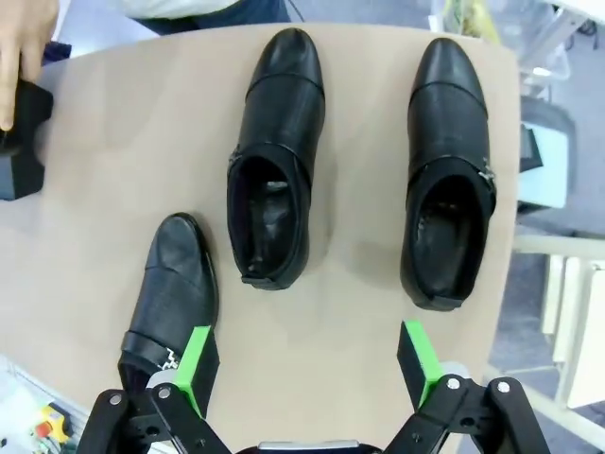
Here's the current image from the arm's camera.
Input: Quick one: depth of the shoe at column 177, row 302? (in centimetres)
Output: about 35.2 cm
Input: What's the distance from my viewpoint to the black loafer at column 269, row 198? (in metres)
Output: about 0.322 m
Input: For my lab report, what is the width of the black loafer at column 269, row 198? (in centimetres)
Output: about 7.2 cm
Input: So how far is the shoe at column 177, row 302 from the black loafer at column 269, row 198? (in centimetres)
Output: about 15.5 cm
